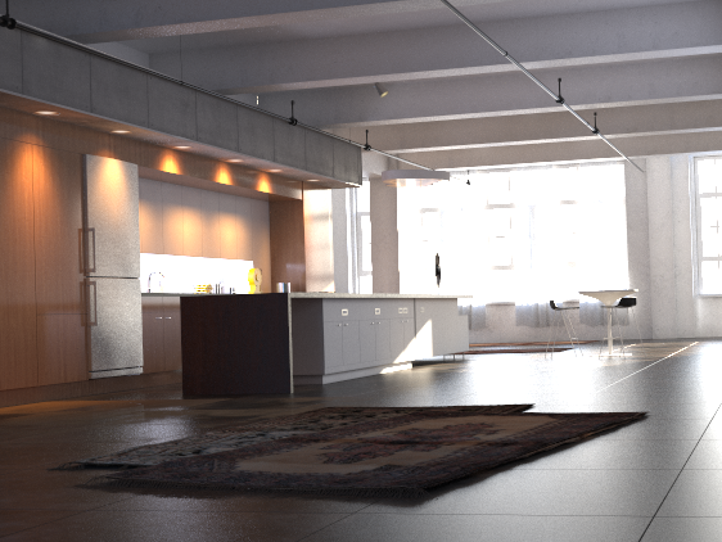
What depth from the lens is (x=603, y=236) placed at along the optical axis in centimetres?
2362

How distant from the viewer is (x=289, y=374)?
11.0m

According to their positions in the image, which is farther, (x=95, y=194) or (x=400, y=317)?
(x=400, y=317)

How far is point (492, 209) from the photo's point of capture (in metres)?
24.5

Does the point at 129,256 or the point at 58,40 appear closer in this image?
the point at 58,40

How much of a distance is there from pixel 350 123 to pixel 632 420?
401 inches

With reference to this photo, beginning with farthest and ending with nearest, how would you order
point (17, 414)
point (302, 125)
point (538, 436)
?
1. point (302, 125)
2. point (17, 414)
3. point (538, 436)

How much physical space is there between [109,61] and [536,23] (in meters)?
4.54

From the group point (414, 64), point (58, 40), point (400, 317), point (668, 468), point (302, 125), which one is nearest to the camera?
point (668, 468)

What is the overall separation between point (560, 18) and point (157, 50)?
4.89 meters

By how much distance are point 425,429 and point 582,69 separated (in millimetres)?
9609

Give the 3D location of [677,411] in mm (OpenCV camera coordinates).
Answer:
(2121, 945, 7443)

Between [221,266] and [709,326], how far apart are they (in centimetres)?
1132

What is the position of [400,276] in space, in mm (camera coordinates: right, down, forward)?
(769, 113, 22127)

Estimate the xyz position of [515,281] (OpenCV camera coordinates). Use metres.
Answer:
(3.33, 0.23, 24.27)

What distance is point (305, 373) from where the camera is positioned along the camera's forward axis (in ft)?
39.8

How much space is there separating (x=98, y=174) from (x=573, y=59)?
521cm

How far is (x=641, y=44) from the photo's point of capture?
39.7 feet

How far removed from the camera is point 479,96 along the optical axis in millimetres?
15761

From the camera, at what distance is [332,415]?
316 inches

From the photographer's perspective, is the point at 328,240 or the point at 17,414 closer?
the point at 17,414

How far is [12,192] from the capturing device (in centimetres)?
1086

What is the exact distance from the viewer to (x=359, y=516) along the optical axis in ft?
13.5
